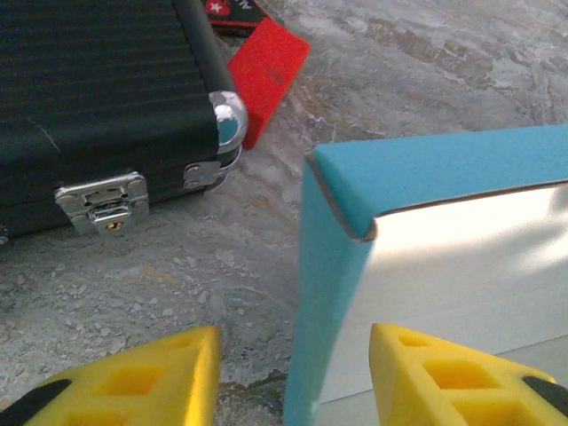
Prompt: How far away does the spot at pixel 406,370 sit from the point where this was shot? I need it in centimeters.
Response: 6.6

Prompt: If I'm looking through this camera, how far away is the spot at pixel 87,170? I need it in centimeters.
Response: 10.3

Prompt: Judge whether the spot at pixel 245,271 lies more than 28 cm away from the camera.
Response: no

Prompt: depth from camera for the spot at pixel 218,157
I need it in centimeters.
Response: 12.6

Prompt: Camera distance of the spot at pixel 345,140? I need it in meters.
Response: 0.217

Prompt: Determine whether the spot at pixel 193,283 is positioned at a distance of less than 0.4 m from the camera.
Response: yes

